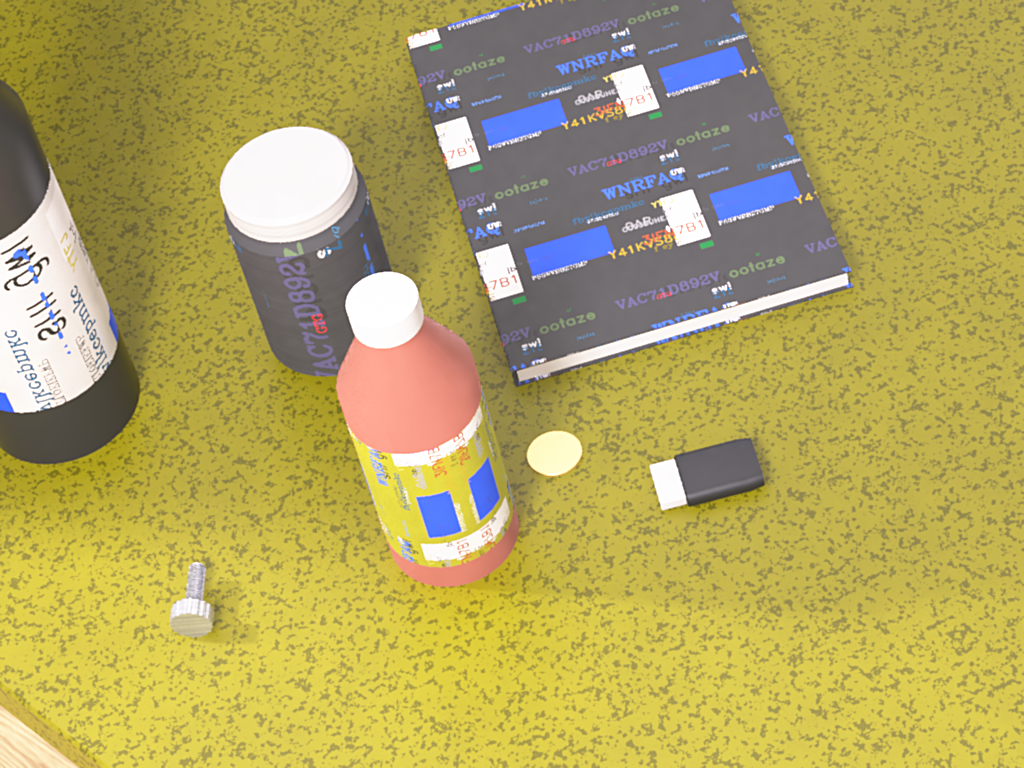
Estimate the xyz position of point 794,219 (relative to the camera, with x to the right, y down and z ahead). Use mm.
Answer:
(135, -79, 1373)

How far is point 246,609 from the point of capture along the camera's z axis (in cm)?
129.5

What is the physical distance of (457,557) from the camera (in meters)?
1.268

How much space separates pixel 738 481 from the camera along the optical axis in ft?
4.209

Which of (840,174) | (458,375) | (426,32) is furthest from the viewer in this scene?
(426,32)

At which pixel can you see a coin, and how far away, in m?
(554,454), 1.319 m

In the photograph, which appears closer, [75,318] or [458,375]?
[458,375]

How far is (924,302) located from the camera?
134.2 cm

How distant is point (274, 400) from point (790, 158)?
0.277m

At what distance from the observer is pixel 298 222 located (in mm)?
1291

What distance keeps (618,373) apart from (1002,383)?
178mm

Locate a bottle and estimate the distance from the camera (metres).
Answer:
[424, 437], 1.204 metres

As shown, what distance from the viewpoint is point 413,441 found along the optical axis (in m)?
1.204

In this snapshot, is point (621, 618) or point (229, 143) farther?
point (229, 143)

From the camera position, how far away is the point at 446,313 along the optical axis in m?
1.389

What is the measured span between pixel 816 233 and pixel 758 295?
0.150ft

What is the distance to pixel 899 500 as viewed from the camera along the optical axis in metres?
1.272

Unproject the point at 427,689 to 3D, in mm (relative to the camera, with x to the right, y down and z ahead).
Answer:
(-37, 133, 1250)

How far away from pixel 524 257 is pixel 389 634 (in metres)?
0.215
